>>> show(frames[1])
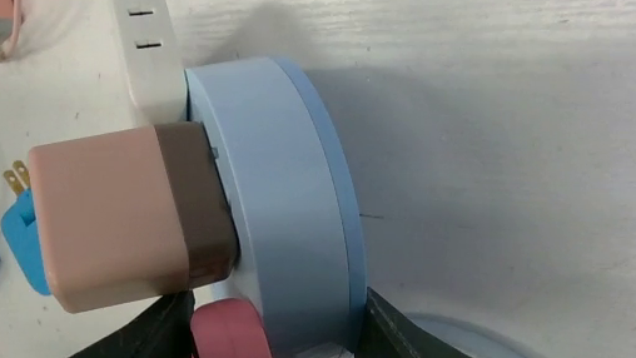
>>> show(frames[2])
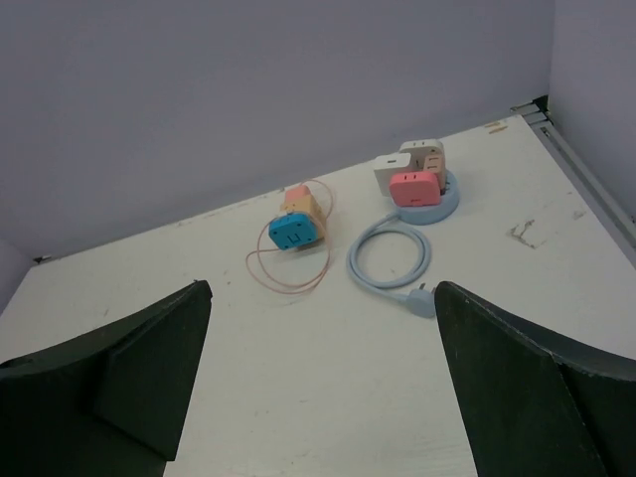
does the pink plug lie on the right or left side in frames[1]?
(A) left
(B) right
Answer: (A)
